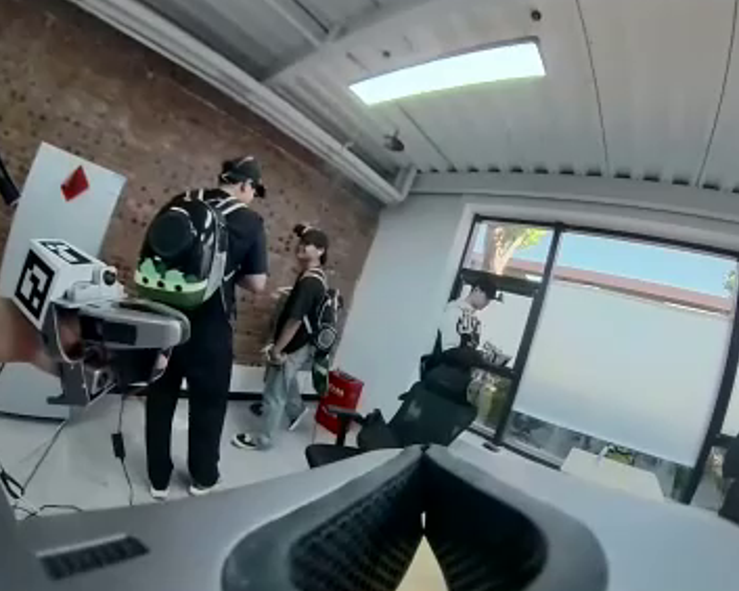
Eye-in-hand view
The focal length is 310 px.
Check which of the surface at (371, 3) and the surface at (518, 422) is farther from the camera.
surface at (518, 422)
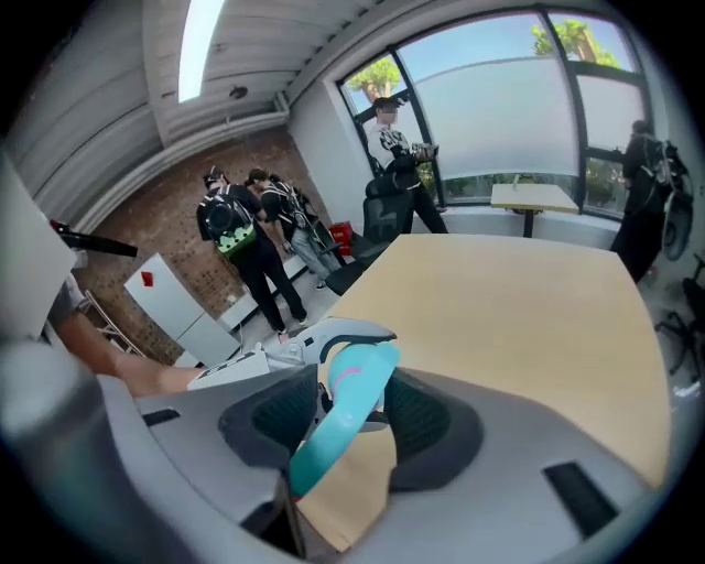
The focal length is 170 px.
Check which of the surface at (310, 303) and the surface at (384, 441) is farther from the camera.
surface at (310, 303)
